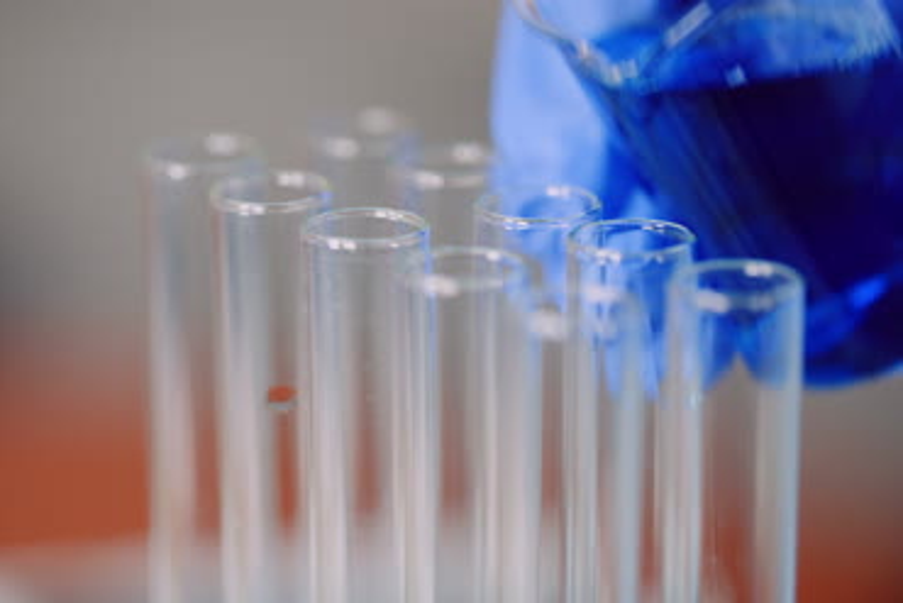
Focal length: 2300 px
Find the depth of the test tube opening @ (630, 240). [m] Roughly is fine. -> 0.30m
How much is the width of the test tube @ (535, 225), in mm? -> 16mm
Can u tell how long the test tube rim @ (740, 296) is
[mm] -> 15mm
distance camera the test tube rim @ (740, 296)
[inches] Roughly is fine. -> 11in
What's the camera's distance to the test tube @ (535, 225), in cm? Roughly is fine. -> 30cm
